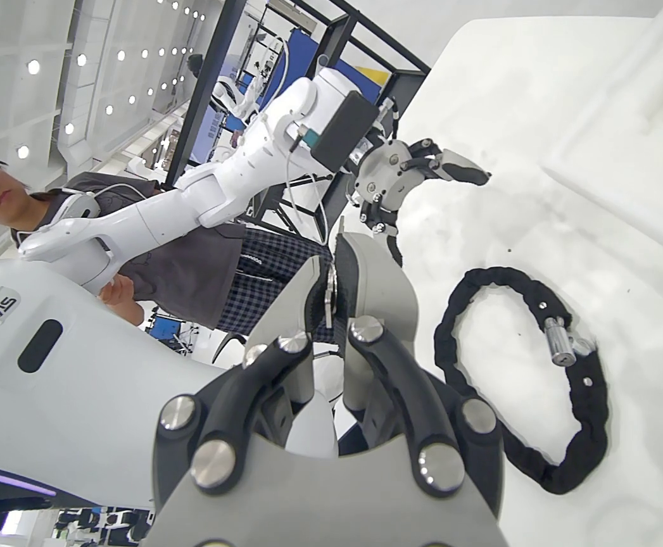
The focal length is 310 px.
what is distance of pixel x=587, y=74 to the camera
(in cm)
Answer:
33.1 centimeters
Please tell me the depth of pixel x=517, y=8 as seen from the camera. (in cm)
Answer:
121.8 centimeters
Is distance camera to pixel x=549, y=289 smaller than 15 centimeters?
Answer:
no
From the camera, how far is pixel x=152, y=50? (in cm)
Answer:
542.5 centimeters
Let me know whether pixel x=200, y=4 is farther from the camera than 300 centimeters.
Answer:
yes
